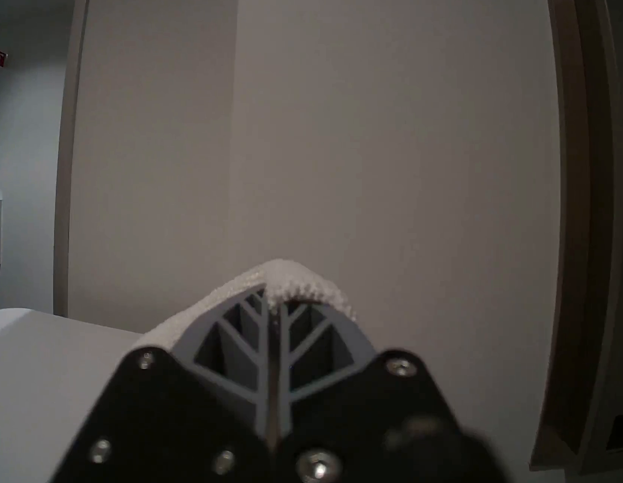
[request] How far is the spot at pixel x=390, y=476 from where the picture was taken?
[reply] 5.6 centimeters
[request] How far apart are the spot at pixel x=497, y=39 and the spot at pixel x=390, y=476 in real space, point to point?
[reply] 33.4 centimeters
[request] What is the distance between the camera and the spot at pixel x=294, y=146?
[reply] 31.4 centimeters
